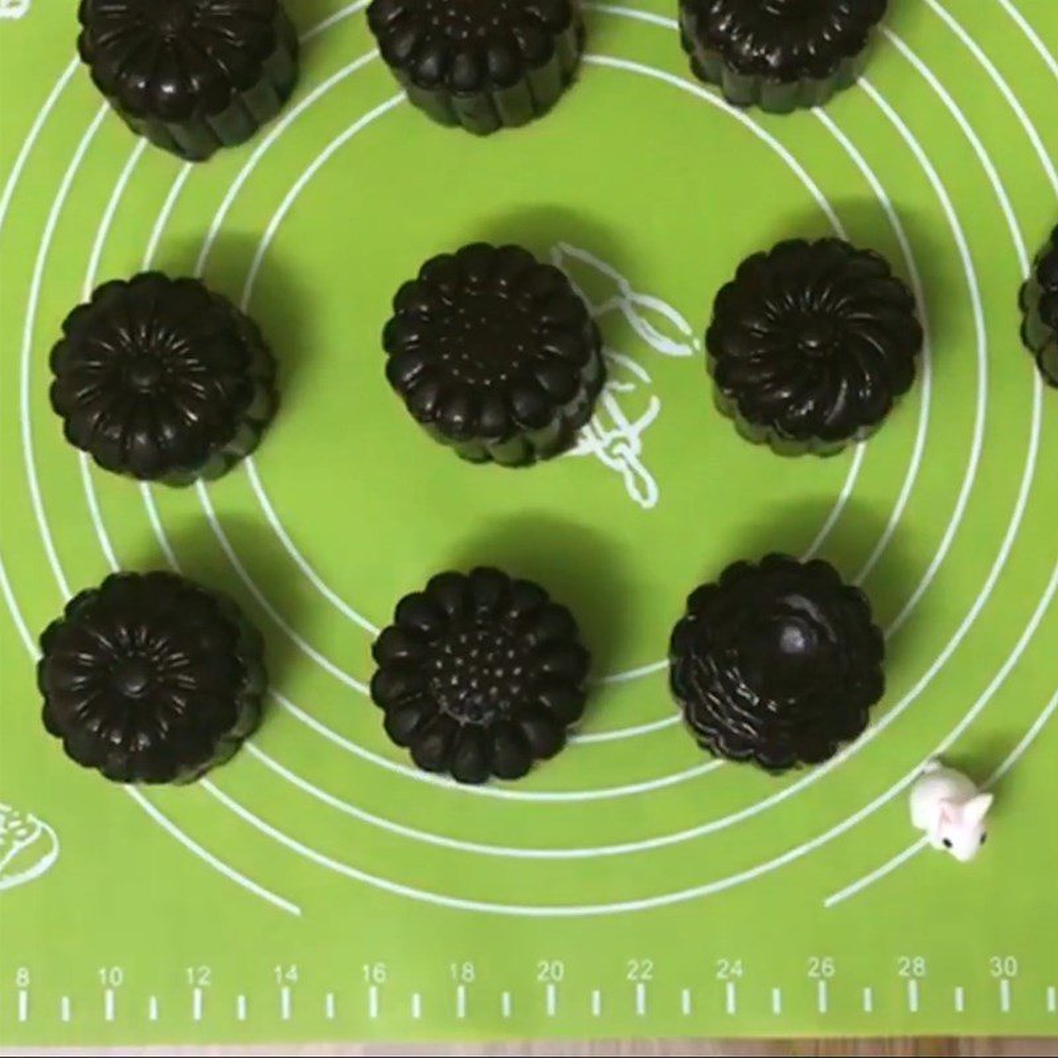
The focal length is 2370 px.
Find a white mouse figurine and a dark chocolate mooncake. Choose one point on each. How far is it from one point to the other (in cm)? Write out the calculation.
White mouse figurine: at (950, 810), depth ≈ 50.6 cm
Dark chocolate mooncake: at (163, 378), depth ≈ 50.8 cm
Difference in the image plane ≈ 19.2 cm
Depth difference = 50.8 - 50.6 = 0.2 cm
Distance = √(difference in the image plane² + depth difference²) = √(19.2² + 0.2²) = 19.2 cm
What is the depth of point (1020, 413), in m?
0.52
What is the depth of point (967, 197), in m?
0.53
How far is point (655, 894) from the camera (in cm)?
52.4
